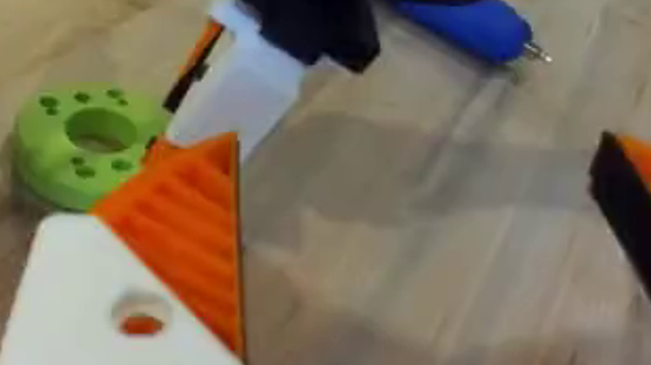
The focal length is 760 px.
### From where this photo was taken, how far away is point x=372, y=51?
31.2 cm.

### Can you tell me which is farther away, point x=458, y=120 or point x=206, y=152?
Point x=458, y=120.

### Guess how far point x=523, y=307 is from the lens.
41.7 cm.

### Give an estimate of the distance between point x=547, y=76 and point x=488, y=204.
19.4 cm.

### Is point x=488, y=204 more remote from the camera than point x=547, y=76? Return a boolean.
False

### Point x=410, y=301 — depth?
39.5 cm.

